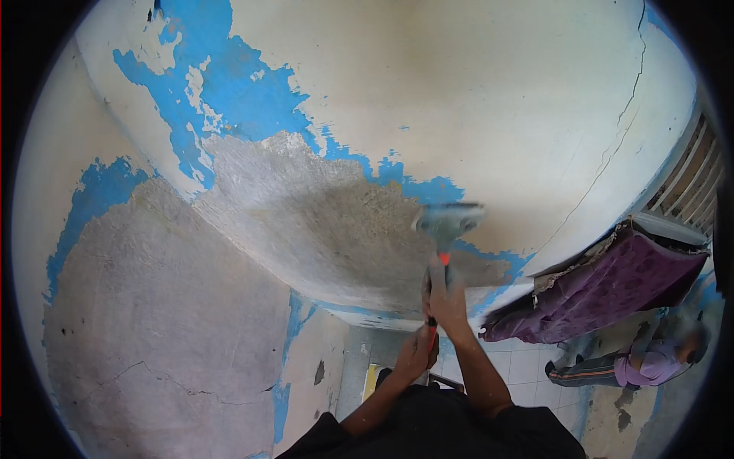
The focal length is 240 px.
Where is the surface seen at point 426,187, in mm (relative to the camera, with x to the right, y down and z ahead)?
(68, -64, 288)

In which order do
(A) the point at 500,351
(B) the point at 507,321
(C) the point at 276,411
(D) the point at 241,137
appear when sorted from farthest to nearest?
(A) the point at 500,351 > (C) the point at 276,411 > (B) the point at 507,321 > (D) the point at 241,137

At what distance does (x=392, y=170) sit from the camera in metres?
0.270

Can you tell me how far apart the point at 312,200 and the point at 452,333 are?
0.979 feet

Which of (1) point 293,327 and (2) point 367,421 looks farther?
(1) point 293,327

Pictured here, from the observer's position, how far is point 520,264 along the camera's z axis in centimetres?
42.2

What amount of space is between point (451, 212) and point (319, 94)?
8.69 inches

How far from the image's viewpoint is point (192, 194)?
397 mm

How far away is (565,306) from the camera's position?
1.723ft

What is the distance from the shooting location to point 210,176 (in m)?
0.336

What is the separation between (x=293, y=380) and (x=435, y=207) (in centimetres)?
109.2

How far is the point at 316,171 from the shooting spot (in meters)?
0.294

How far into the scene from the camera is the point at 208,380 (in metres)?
0.459

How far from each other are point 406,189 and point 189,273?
21.25 inches

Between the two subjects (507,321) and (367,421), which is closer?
(367,421)

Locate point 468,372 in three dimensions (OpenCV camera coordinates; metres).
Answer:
(0.168, 0.235, 0.340)

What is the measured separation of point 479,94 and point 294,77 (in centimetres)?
16.9

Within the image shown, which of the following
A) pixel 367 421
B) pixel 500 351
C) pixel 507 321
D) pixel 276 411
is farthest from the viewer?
pixel 500 351

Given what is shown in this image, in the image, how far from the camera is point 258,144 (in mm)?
257

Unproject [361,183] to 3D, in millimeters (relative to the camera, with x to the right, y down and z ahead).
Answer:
(-15, -72, 305)

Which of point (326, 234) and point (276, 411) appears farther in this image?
point (276, 411)

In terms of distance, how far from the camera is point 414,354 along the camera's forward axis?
14.78 inches

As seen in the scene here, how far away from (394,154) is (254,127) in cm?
16.9
